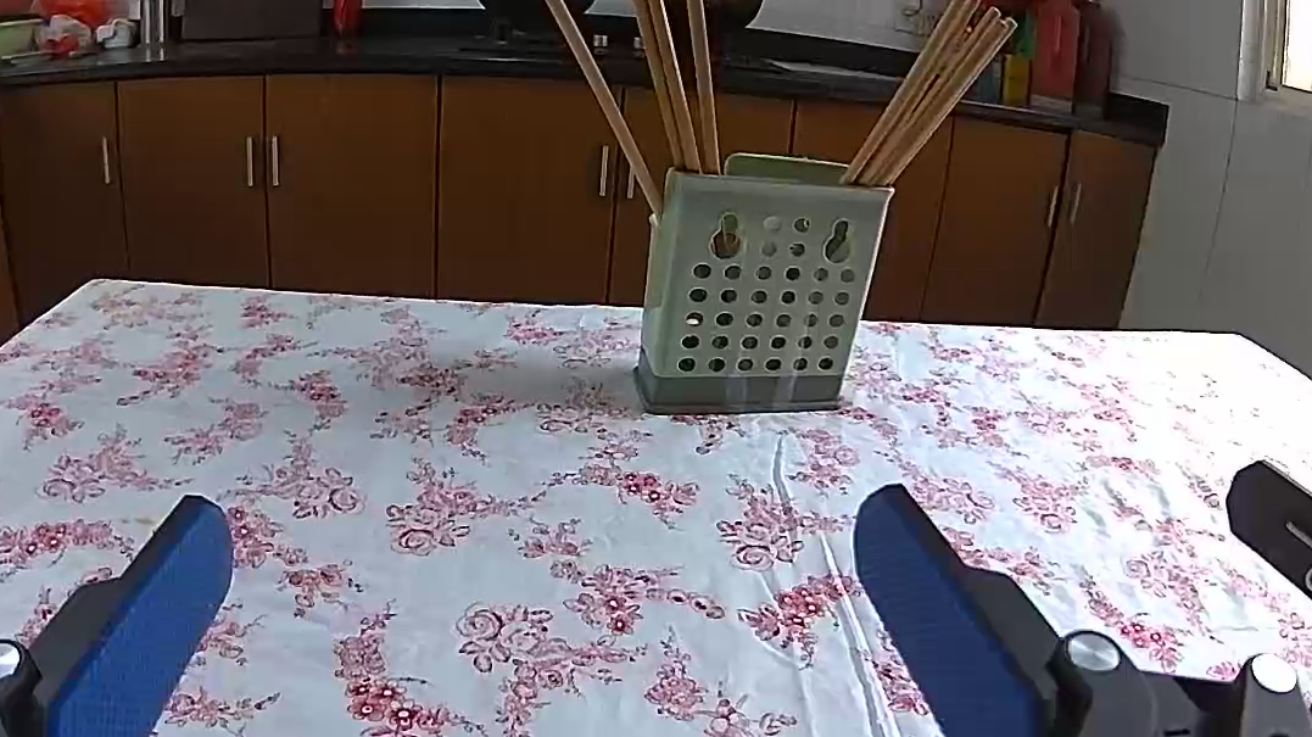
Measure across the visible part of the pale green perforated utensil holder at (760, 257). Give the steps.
Actual span ≈ 15.3 cm
Edges: (747, 410), (778, 156)
Apparent span = √((778 − 747)² + (410 − 156)²) = 256 px
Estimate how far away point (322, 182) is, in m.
1.53
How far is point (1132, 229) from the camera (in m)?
1.62
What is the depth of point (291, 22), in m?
1.87
